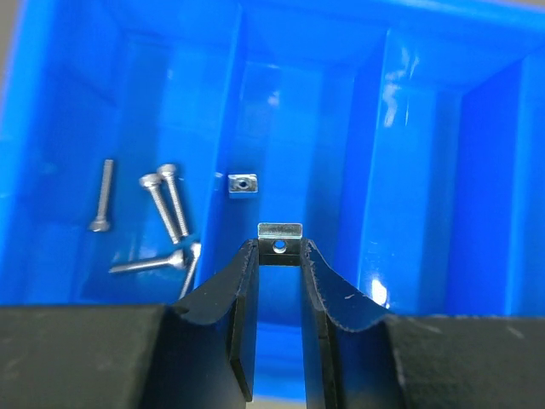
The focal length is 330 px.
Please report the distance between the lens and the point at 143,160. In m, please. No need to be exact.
0.22 m
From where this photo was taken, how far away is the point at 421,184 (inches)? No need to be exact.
9 in
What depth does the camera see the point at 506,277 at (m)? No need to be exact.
0.18 m
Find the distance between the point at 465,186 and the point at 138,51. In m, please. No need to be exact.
0.24 m
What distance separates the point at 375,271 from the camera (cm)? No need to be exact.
23 cm
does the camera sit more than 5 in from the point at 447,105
yep
